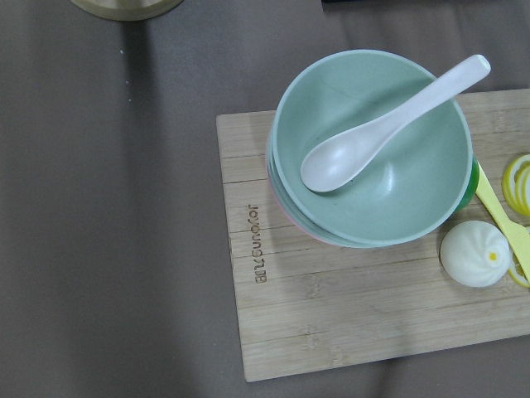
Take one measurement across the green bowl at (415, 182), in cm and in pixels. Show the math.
Real size ~ 13.4 cm
Edge pixels: (302, 71), (439, 225)
Size in the image = sqrt((439 - 302)**2 + (225 - 71)**2) = 206 px
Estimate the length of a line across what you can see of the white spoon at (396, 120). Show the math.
Real size ~ 14.8 cm
Edge pixels: (304, 182), (487, 60)
Size in the image = sqrt((487 - 304)**2 + (182 - 60)**2) = 220 px
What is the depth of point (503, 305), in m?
0.366
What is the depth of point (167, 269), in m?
0.343
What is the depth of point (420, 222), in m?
0.257
